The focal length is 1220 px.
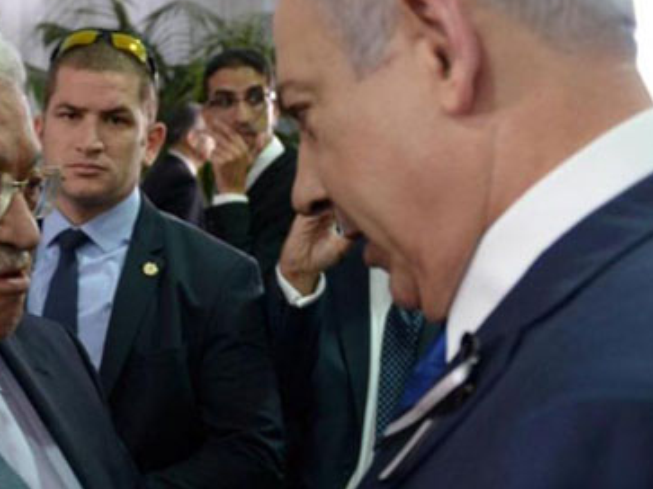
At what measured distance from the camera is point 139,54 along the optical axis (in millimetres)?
2468

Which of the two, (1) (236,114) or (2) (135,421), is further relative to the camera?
(1) (236,114)

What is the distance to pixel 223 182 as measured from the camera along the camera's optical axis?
3149 mm

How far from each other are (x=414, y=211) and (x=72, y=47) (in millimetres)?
1563

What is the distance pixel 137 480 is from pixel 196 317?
67cm

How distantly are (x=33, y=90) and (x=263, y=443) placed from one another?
4847 millimetres

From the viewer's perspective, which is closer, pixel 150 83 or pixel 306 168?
pixel 306 168

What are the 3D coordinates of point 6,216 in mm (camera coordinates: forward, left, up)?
(1393, 373, 32)

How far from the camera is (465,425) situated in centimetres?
92

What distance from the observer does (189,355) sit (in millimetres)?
2193

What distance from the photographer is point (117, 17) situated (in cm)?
767

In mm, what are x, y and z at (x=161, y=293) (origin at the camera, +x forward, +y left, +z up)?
(2220, 304, -91)

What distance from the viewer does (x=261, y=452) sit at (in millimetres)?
2162

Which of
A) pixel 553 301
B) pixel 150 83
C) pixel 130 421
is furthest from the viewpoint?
pixel 150 83

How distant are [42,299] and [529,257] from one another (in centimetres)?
149

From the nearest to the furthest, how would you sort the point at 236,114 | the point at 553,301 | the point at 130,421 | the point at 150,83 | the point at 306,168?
1. the point at 553,301
2. the point at 306,168
3. the point at 130,421
4. the point at 150,83
5. the point at 236,114

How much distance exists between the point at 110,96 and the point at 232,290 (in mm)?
504

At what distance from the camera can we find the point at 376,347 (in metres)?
2.20

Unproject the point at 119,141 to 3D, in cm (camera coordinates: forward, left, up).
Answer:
(238, 41, 20)

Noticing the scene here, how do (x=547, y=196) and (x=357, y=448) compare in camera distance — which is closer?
(x=547, y=196)

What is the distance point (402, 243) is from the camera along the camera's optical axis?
108 cm

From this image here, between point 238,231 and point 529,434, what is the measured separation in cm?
213

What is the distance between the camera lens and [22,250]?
1428 millimetres
